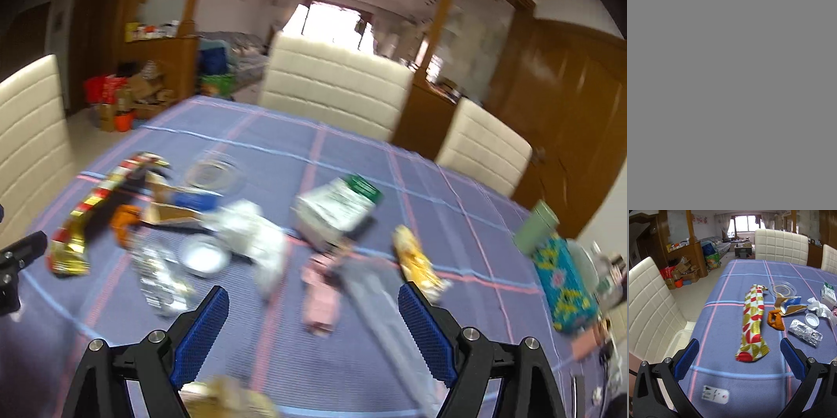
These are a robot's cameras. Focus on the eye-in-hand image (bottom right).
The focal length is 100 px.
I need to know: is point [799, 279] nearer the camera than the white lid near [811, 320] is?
No.
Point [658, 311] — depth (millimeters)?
389 millimeters.
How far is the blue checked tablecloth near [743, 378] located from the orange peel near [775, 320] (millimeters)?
120 millimeters.
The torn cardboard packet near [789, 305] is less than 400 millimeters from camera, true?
Yes.
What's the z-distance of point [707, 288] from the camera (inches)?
70.1 inches.
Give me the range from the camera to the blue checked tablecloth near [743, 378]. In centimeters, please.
13.1 centimeters.
